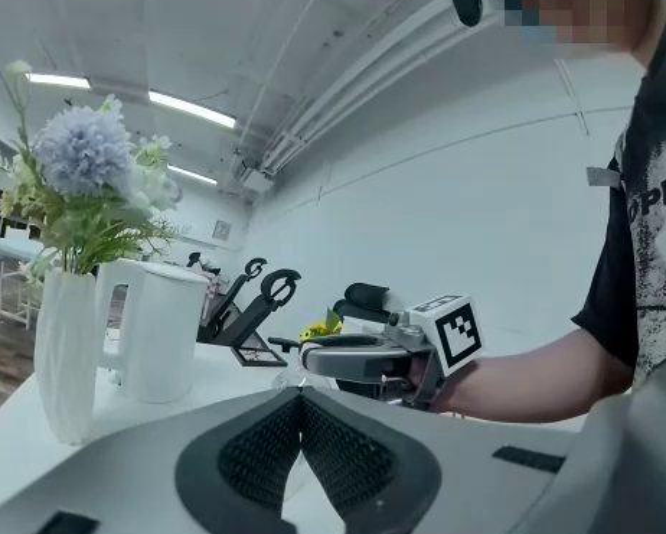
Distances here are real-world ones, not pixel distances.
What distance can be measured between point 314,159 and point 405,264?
2.496 metres

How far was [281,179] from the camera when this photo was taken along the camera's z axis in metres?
4.374

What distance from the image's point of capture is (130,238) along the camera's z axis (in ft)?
0.534

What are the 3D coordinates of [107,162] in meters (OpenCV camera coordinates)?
(-0.143, -0.073, 0.090)

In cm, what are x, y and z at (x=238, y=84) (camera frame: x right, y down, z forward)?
(-129.9, -278.0, 255.2)

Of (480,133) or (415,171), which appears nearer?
(480,133)

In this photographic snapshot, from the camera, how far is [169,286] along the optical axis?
0.274 metres

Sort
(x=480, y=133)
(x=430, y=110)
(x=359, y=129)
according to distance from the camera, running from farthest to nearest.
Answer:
(x=359, y=129)
(x=430, y=110)
(x=480, y=133)

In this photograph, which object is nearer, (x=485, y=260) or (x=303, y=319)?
(x=485, y=260)

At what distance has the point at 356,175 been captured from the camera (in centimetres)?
215.4

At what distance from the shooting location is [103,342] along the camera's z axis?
0.204 m

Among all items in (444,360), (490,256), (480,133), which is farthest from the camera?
(480,133)

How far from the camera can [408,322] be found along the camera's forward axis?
258 mm

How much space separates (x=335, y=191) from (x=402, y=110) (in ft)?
3.547

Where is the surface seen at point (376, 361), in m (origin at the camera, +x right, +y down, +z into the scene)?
(0.046, 0.093, 0.207)

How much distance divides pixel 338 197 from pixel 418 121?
1077 mm

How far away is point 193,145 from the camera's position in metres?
4.064

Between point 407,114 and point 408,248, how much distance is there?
1.279 m

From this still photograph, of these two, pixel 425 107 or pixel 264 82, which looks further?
pixel 264 82

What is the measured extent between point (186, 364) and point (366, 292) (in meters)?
1.245

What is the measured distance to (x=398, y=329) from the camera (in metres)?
0.251

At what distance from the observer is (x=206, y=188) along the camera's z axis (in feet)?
17.468

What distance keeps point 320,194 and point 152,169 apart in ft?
8.824
